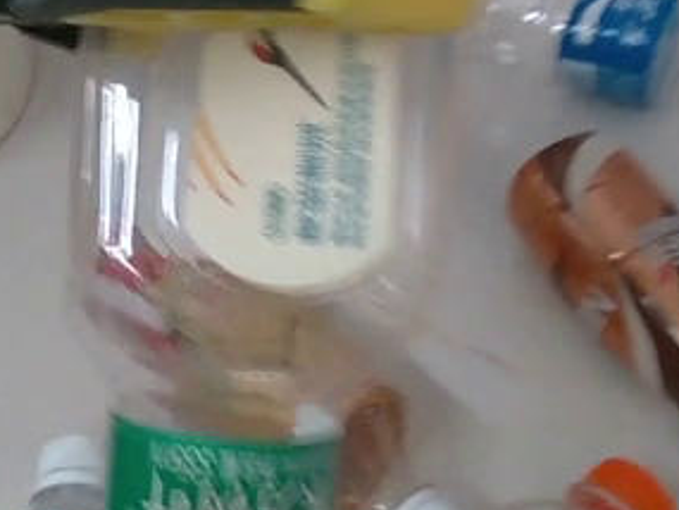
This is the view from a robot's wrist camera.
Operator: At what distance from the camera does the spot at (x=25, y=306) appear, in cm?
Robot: That's 44.4cm.
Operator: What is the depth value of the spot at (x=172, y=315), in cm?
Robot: That's 14.0cm.
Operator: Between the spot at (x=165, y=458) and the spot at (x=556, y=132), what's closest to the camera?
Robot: That would be the spot at (x=165, y=458).
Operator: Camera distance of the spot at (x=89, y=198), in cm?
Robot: The spot at (x=89, y=198) sits about 14.1cm away.
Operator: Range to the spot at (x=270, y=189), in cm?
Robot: The depth is 13.8cm.
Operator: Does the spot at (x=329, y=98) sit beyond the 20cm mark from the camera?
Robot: No.
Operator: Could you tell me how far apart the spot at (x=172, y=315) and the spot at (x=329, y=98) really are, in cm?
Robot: The distance is about 4.0cm.
